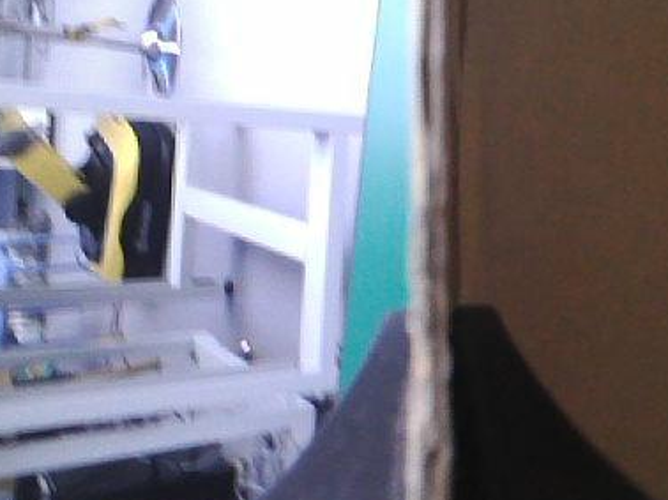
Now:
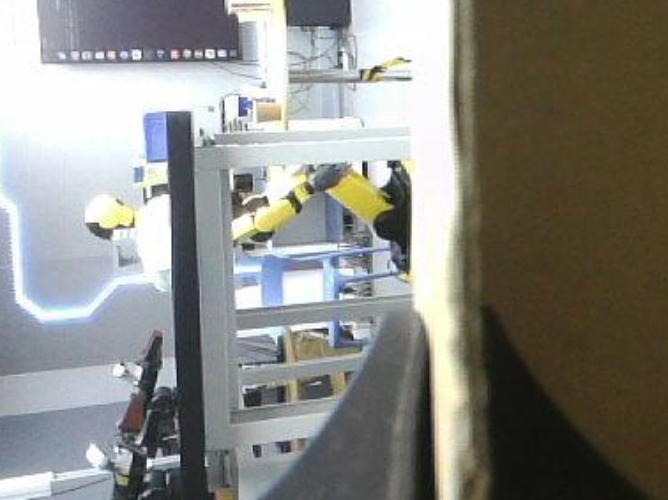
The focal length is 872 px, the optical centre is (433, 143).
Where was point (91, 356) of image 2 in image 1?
out of view
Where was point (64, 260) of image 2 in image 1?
out of view
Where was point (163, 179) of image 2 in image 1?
out of view
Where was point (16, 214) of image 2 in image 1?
out of view
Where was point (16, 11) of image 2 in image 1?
out of view
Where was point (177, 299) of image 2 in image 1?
out of view
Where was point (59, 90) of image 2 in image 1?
out of view
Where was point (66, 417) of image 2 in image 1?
out of view
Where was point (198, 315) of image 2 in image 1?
out of view
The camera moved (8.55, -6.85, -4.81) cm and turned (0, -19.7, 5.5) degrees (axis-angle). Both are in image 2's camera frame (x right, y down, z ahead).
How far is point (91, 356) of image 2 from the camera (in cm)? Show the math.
Same point in image 1: out of view, so can't triangulate
Estimated depth ≈ 666.8 cm
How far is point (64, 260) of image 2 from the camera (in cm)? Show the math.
Same point in image 1: out of view, so can't triangulate
Estimated depth ≈ 649.5 cm
